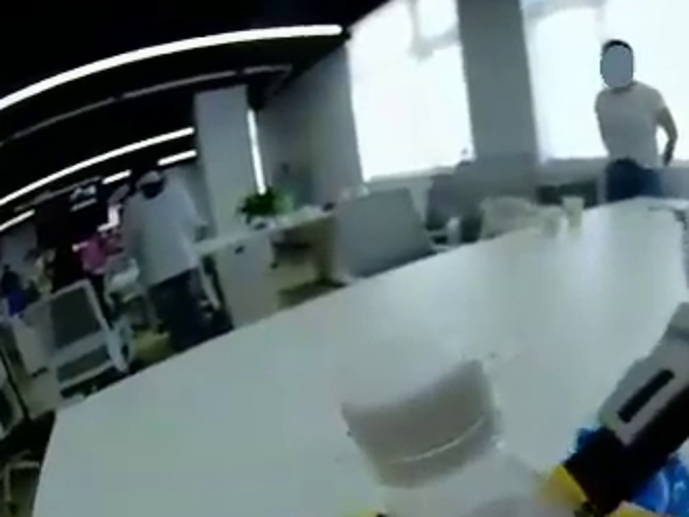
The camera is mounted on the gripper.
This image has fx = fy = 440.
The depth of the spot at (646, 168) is 75.0 inches.
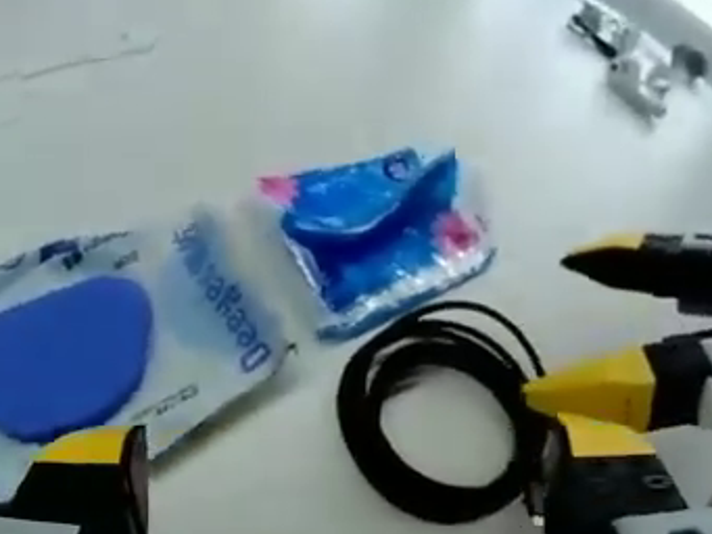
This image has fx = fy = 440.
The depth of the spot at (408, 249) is 10.3 inches.
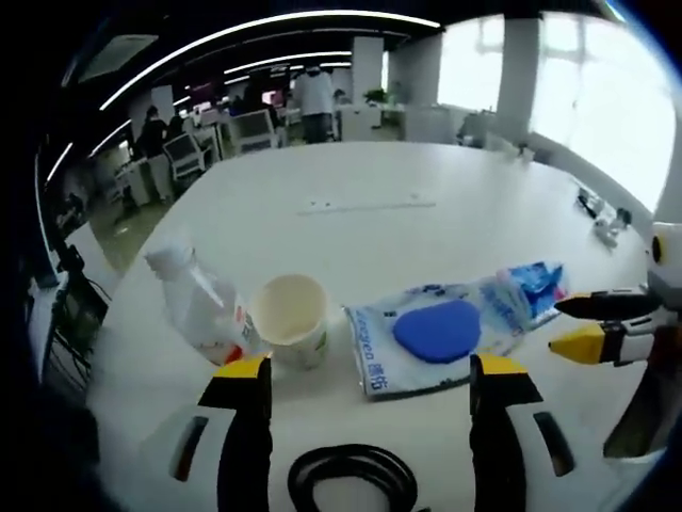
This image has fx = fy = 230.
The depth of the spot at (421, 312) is 10.2 inches.
